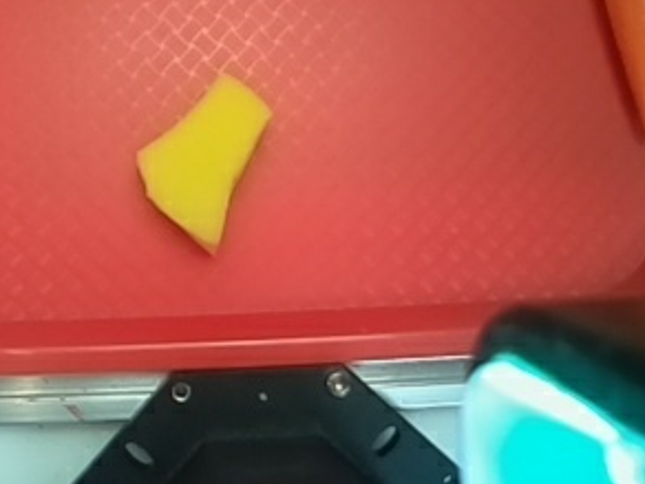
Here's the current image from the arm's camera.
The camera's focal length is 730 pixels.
What depth does the camera see pixel (120,133) at in centimetres?

28.0

Measure pixel (261,107) to pixel (215,23), straight line. In centimetres, please.

4.9

Estimate the distance from the camera to the yellow sponge @ (202,162). In centimetres, please.

25.8

